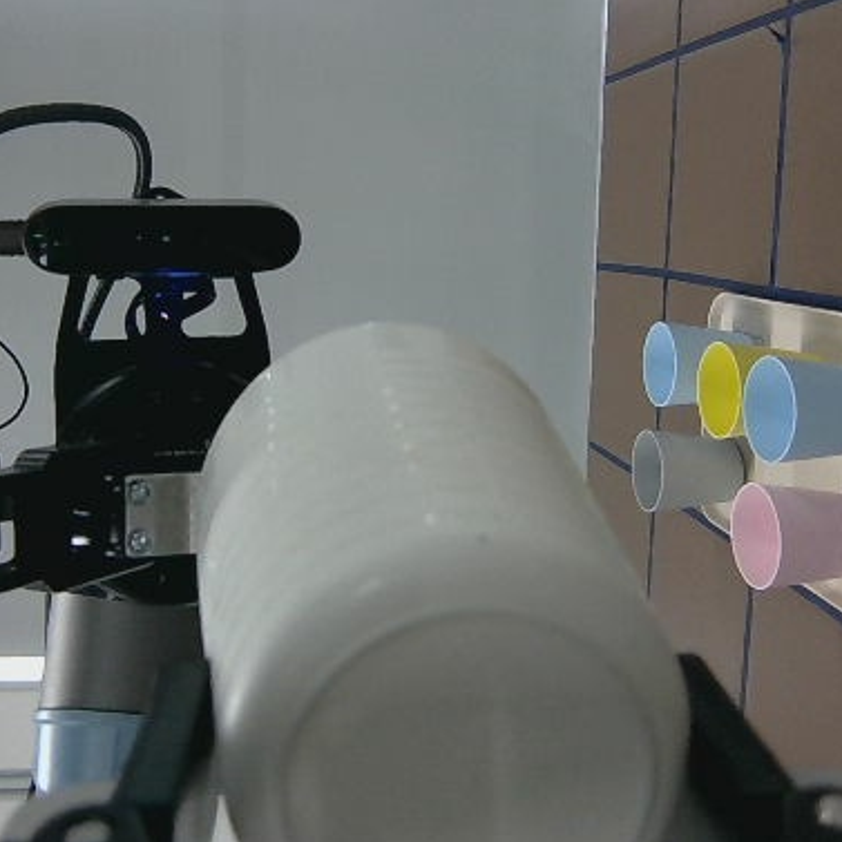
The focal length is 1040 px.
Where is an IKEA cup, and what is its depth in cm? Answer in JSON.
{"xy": [793, 534], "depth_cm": 71.5}
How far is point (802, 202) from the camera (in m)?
0.847
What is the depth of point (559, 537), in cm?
13.3
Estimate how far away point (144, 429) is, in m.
0.326
